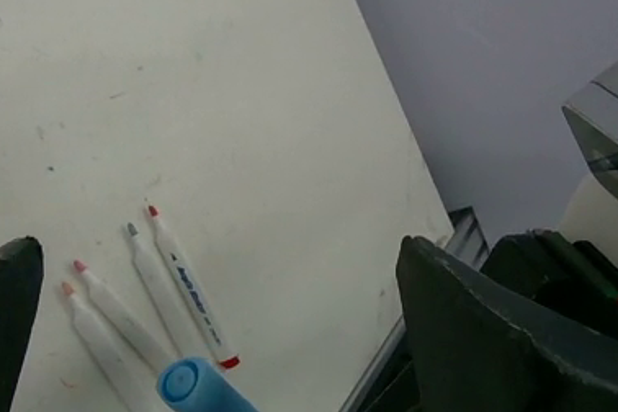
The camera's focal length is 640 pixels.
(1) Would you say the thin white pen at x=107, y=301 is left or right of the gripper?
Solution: left
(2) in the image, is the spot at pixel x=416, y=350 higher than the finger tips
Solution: no
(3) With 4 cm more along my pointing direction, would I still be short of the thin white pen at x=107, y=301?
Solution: yes
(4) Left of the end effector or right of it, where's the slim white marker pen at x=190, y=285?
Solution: left
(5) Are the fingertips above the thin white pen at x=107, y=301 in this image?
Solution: yes
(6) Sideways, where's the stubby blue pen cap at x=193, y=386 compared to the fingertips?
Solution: left: 0.7 cm
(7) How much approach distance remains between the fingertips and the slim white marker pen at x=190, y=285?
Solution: about 11.3 cm
